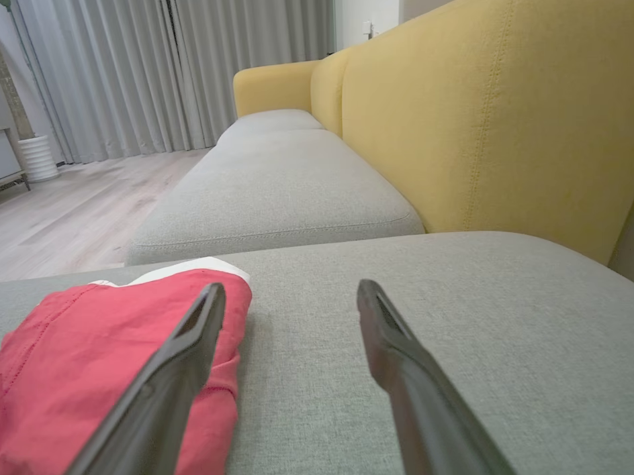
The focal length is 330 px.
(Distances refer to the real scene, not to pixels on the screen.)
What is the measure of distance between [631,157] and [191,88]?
345.6 cm

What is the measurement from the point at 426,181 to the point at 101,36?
11.999 feet

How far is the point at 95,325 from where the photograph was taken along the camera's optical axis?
0.652ft

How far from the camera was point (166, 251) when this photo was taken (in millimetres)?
560

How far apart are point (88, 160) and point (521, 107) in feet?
13.05

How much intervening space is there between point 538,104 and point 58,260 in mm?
1607

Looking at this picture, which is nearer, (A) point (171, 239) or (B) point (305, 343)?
(B) point (305, 343)

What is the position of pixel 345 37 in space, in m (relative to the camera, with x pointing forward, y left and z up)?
(2.699, -0.213, 1.535)

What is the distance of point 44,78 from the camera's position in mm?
3016

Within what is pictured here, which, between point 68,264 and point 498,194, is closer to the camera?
point 498,194

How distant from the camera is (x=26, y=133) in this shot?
102.37 inches

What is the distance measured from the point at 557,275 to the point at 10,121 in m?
3.78

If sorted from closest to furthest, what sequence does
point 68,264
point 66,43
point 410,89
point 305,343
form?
1. point 305,343
2. point 410,89
3. point 68,264
4. point 66,43

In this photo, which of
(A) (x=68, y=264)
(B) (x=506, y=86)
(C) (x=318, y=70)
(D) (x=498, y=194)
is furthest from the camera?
(C) (x=318, y=70)

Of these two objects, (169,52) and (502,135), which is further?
(169,52)

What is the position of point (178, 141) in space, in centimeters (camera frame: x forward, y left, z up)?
(342.3, 144.5, 99.7)

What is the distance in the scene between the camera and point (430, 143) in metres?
0.63

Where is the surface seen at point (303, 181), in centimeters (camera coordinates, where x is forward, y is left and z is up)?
(71.6, 2.9, 11.8)

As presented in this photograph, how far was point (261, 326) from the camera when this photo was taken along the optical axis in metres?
0.27

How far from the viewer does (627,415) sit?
0.643 ft

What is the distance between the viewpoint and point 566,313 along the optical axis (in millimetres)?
291

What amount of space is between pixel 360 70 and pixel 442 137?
69.3 centimetres

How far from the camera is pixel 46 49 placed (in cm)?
293.2
